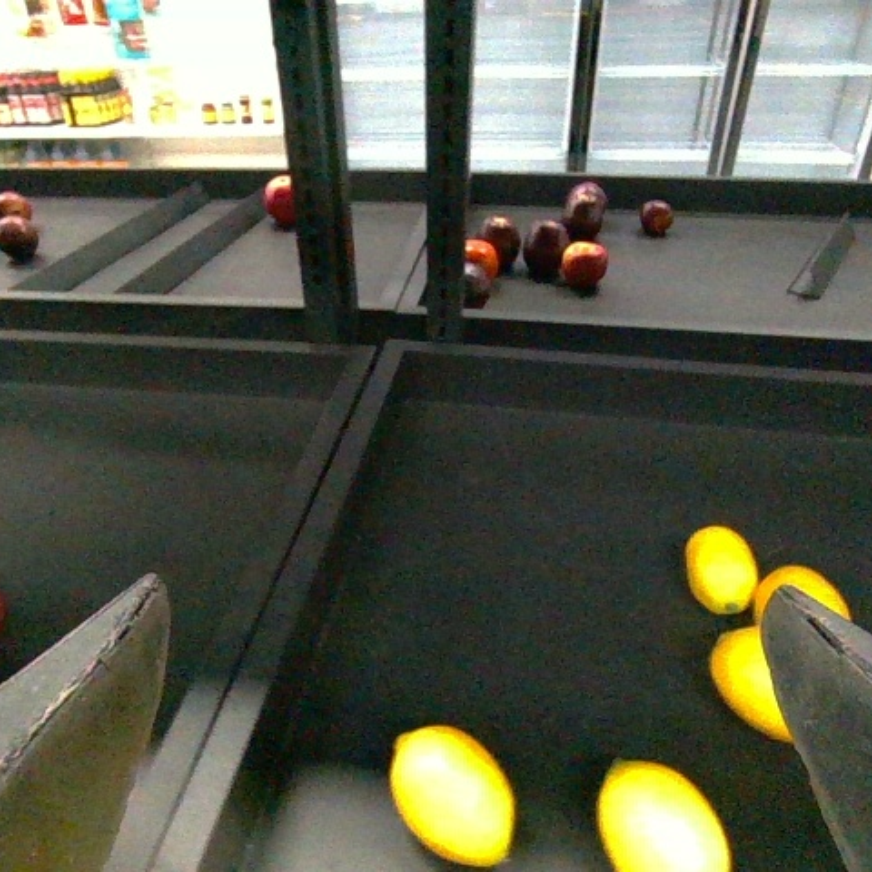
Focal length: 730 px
Tell me whether the lemon @ [451, 789] is above or below the gripper axis in the wrist view, and how far.
Answer:
down: 12.9 in
Tell me how much farther the gripper must advance to line up with the lemon @ [451, 789].
Answer:
7.8 in
